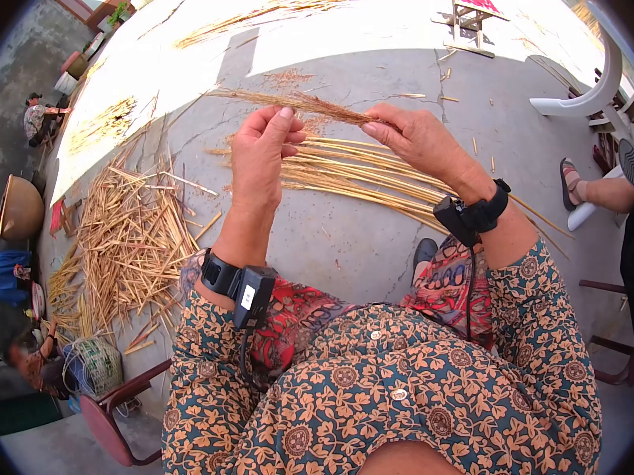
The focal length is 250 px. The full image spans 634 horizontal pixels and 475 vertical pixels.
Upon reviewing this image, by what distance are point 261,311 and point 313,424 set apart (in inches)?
4.92

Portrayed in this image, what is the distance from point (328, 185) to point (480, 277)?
534 mm

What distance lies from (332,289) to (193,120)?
90.5cm

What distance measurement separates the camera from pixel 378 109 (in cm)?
23.9

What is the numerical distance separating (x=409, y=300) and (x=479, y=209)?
0.271m

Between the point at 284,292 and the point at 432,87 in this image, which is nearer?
the point at 284,292

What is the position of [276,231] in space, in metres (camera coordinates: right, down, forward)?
(-0.129, -0.018, 0.773)

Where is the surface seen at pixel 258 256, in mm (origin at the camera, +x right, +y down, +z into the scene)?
(-66, 21, 270)

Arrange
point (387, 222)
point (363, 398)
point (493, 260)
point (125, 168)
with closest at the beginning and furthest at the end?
point (363, 398)
point (493, 260)
point (387, 222)
point (125, 168)

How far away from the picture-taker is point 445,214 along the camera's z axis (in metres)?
0.279

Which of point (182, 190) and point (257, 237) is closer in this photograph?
point (257, 237)

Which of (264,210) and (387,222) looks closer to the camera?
(264,210)

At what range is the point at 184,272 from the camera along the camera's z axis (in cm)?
30.8

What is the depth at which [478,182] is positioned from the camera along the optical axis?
21.3 cm

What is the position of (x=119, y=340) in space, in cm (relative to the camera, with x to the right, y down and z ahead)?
(-98.4, 50.1, 83.4)

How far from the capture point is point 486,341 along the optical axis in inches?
11.61

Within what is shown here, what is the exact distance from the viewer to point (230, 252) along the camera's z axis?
0.806 ft

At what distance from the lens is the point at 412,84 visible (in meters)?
0.762

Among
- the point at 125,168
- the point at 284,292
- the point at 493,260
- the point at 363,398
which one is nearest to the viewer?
the point at 363,398

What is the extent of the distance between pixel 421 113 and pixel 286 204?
0.581m

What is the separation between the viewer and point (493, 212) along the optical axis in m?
0.216

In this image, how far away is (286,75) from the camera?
840 millimetres

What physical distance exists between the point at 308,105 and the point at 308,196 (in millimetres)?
515
